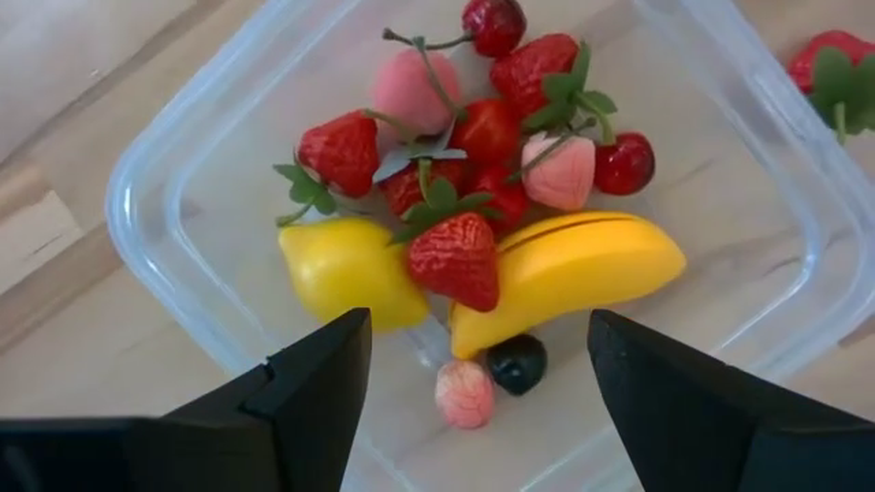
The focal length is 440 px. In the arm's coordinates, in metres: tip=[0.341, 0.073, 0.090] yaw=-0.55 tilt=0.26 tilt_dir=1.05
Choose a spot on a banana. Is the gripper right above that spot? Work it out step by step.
Banana: at (588, 260)
Going straight down, the gripper lands at: (472, 295)
Gap right in the image ~ 0.042 m
Gap up in the image ~ 0.012 m
Image right, in the arm's axes = (cos(yaw), sin(yaw)) = (cos(-0.55), sin(-0.55)) = (0.853, -0.523)
Image up, in the arm's axes = (-sin(yaw), cos(yaw)) = (0.523, 0.853)
Move = gap right * image right + gap up * image up = 0.042 * (0.853, -0.523) + 0.012 * (0.523, 0.853) = (0.042, -0.012) m
New position = tip + move = (0.341, 0.073) + (0.042, -0.012) = (0.383, 0.061) m
Length of the move = sqrt(0.042**2 + (-0.012)**2) = 0.044 m
Lined up (within 0.02 m)? 0.044 >= 0.02, so no
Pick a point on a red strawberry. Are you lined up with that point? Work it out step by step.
Red strawberry: at (451, 253)
Going straight down, the gripper lands at: (472, 295)
Gap right in the image ~ -0.008 m
Gap up in the image ~ 0.014 m
Image right, in the arm's axes = (cos(yaw), sin(yaw)) = (cos(-0.55), sin(-0.55)) = (0.853, -0.523)
Image up, in the arm's axes = (-sin(yaw), cos(yaw)) = (0.523, 0.853)
Move = gap right * image right + gap up * image up = -0.008 * (0.853, -0.523) + 0.014 * (0.523, 0.853) = (0.000, 0.016) m
New position = tip + move = (0.341, 0.073) + (0.000, 0.016) = (0.341, 0.089) m
Length of the move = sqrt(0.000**2 + 0.016**2) = 0.016 m
Lined up (within 0.02 m)? 0.016 < 0.02, so yes
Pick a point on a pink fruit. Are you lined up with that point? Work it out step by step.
Pink fruit: at (405, 96)
Going straight down, the gripper lands at: (472, 295)
Gap right in the image ~ -0.025 m
Gap up in the image ~ 0.073 m
Image right, in the arm's axes = (cos(yaw), sin(yaw)) = (cos(-0.55), sin(-0.55)) = (0.853, -0.523)
Image up, in the arm's axes = (-sin(yaw), cos(yaw)) = (0.523, 0.853)
Move = gap right * image right + gap up * image up = -0.025 * (0.853, -0.523) + 0.073 * (0.523, 0.853) = (0.017, 0.075) m
New position = tip + move = (0.341, 0.073) + (0.017, 0.075) = (0.358, 0.148) m
Length of the move = sqrt(0.017**2 + 0.075**2) = 0.077 m
Lined up (within 0.02 m)? 0.077 >= 0.02, so no
